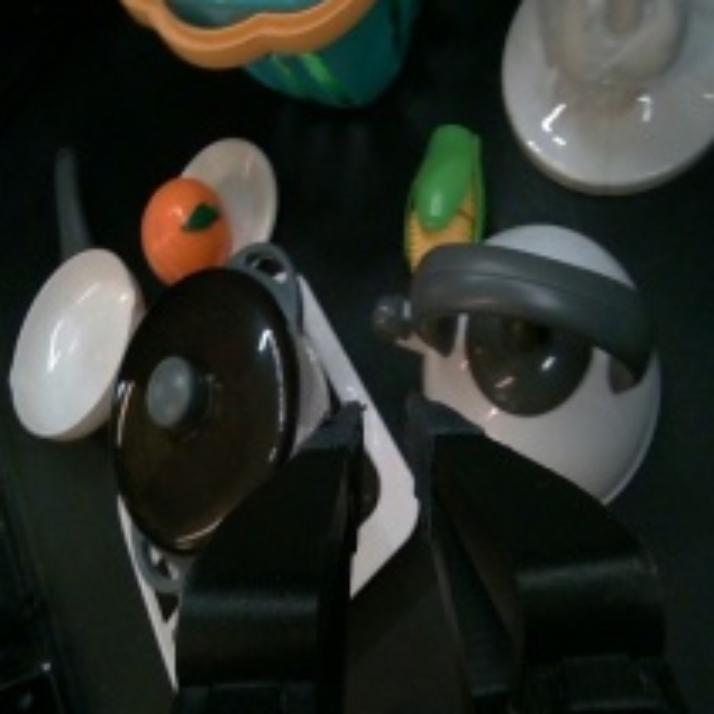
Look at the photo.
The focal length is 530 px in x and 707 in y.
Prompt: Is there a white bowl in view?
Response: yes

Prompt: Find the small plate and give the pixel. If something is missing from the image, reply "none".
Response: [250, 190]

Prompt: Say the depth of the pot lid near [217, 402]. I need it in centimeters. Digits only. If something is missing from the image, reply "none".
Response: 26.3

Prompt: Where in the image do you see the white kettle, and how far from the camera (in centimeters)? If something is missing from the image, reply "none".
Response: [537, 362], 23.3 cm

